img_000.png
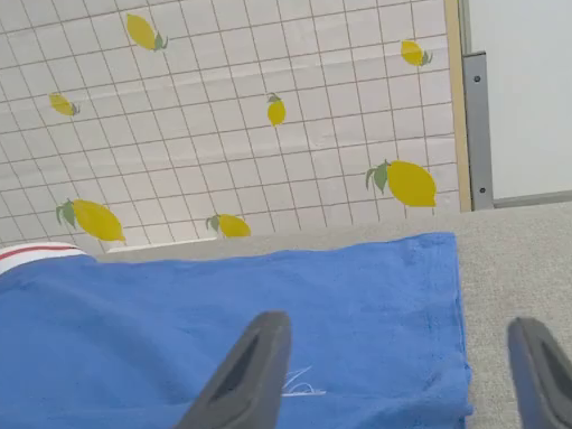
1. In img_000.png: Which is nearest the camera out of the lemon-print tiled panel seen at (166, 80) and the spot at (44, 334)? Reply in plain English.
Going with the spot at (44, 334).
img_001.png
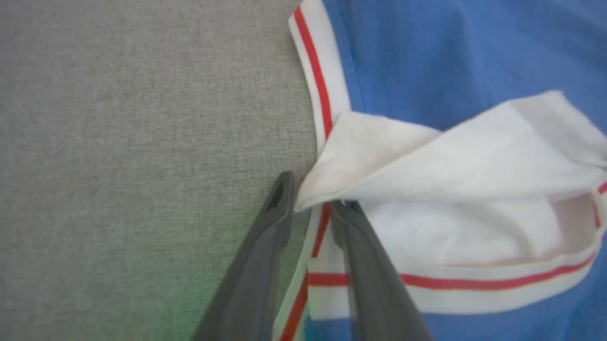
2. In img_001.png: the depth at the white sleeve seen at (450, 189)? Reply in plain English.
I'd estimate 9.4cm.
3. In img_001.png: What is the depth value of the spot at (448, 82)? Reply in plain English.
Depth: 10.6cm.
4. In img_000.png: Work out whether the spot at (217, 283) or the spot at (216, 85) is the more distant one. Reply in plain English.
The spot at (216, 85), I'd say.
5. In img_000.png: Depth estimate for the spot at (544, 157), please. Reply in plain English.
About 103.5cm from the camera.
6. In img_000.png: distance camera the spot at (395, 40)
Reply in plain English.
Somewhere near 86.0cm.
